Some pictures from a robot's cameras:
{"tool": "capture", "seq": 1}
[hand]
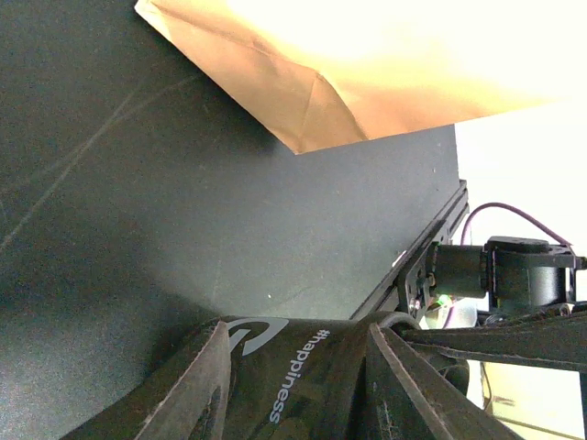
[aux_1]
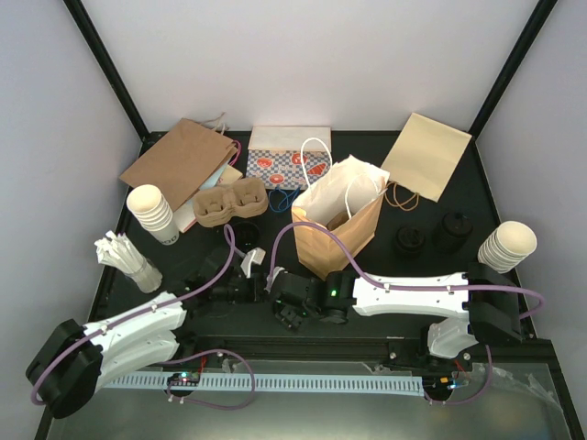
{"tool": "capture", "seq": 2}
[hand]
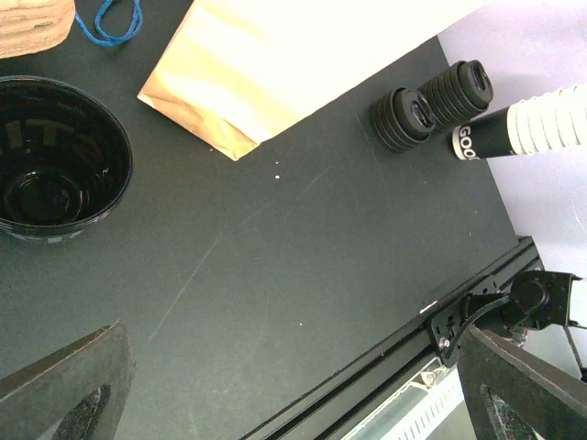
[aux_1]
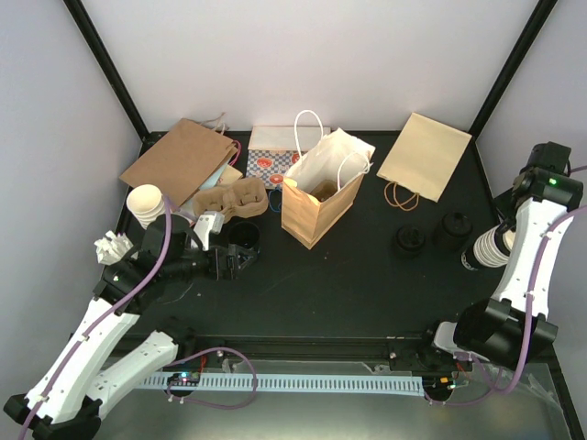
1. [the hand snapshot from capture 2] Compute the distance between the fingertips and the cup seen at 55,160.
10 inches from the fingertips.
